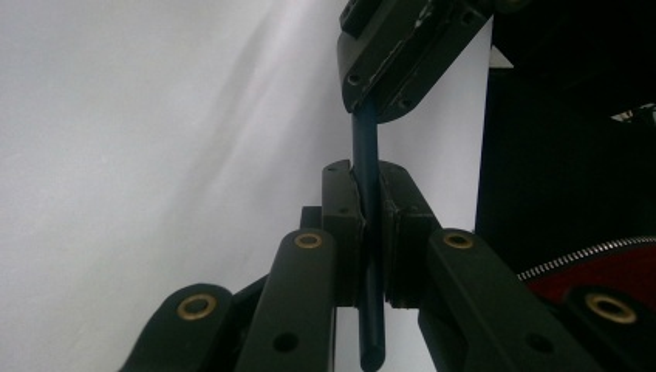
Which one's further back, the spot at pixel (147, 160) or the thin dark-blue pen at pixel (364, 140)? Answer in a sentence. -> The spot at pixel (147, 160) is further away.
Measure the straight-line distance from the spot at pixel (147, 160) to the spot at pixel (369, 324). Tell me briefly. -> About 9.6 cm.
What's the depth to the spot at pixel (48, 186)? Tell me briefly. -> 10.5 cm, roughly.
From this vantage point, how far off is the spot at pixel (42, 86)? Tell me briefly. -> 11.1 cm.
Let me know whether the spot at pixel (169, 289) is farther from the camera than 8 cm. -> Yes.
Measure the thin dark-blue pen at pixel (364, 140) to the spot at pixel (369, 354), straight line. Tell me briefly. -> 5.4 cm or so.
